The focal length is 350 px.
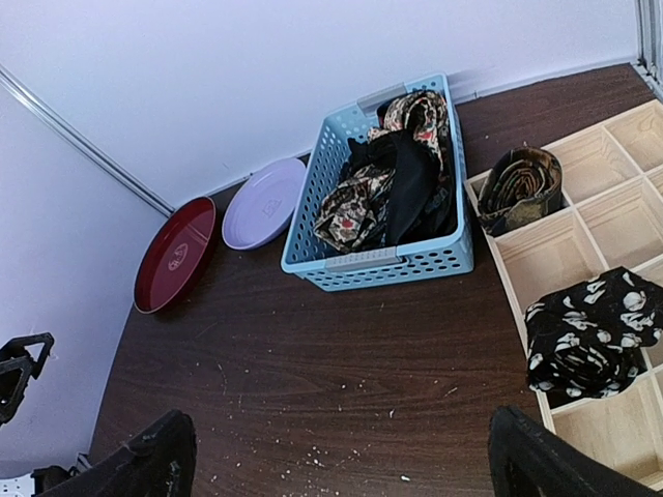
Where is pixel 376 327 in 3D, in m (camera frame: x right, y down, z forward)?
(0.045, 0.091, 0.388)

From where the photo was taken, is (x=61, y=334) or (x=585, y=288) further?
(x=61, y=334)

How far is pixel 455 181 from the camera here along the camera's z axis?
13.02 inches

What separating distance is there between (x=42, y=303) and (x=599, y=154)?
1045 mm

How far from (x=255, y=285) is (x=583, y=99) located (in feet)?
1.858

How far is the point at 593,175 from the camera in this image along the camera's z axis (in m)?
0.317

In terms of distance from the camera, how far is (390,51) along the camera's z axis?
0.490 metres

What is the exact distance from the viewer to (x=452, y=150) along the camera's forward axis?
1.153 feet

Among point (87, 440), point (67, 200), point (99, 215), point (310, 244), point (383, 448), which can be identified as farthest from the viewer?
point (99, 215)

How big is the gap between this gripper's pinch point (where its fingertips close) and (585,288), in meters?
0.244

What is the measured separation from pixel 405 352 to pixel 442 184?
0.192m

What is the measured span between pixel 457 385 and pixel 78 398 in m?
0.822

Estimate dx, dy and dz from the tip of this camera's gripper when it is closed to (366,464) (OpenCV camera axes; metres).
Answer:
(0.028, 0.163, 0.213)

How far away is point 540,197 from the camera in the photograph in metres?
0.268

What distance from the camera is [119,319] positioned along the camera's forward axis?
0.771 meters

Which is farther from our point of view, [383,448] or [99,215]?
[99,215]

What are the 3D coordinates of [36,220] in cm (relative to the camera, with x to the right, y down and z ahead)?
(-71.3, -6.3, 62.7)

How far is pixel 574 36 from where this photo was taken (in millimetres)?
386

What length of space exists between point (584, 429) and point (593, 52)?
0.531 m

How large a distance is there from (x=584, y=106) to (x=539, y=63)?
121 mm

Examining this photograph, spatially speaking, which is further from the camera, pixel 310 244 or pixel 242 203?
pixel 242 203

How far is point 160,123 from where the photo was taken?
0.688 meters

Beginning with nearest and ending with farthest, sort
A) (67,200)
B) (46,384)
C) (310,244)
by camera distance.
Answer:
1. (310,244)
2. (46,384)
3. (67,200)

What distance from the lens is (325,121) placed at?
0.537 metres

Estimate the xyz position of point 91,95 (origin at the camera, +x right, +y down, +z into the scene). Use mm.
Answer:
(-562, -346, 624)

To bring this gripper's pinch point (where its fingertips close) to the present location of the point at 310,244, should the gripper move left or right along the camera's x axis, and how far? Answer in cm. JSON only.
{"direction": "left", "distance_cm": 3.4}

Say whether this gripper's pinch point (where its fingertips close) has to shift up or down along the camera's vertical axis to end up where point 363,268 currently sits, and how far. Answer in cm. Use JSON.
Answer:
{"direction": "up", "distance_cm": 3.1}
